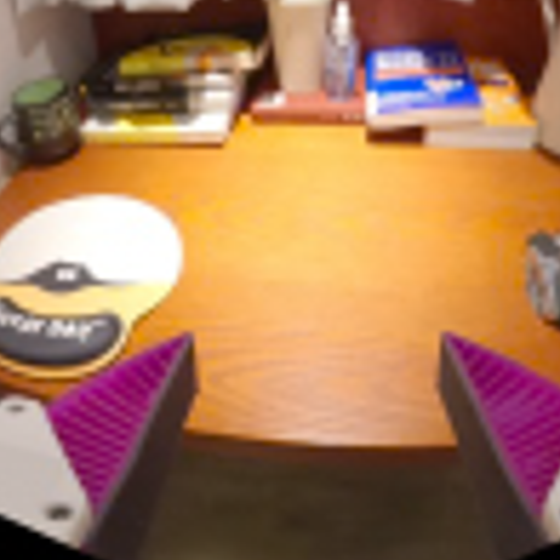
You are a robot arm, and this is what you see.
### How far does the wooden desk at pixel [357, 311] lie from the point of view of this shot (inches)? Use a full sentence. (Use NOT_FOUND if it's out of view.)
As far as I can tell, the wooden desk at pixel [357, 311] is 17.3 in from the camera.

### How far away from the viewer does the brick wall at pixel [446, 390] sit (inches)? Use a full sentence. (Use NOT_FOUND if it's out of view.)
NOT_FOUND

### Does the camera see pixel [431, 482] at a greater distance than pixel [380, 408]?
Yep.

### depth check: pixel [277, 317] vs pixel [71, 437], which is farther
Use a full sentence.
Seen from the camera, of pixel [277, 317] and pixel [71, 437] the further one is pixel [277, 317].

